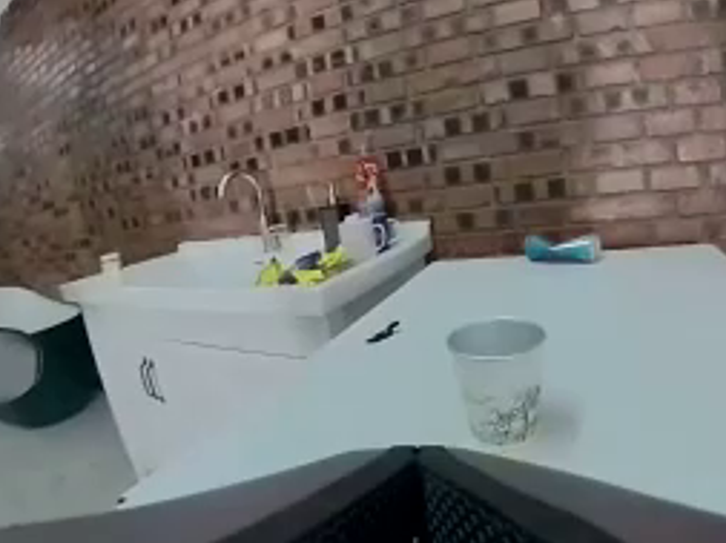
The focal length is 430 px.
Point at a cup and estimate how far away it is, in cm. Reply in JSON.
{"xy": [497, 392], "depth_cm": 29.1}
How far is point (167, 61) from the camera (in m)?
1.38
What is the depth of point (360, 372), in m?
0.47
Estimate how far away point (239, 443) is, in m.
0.35
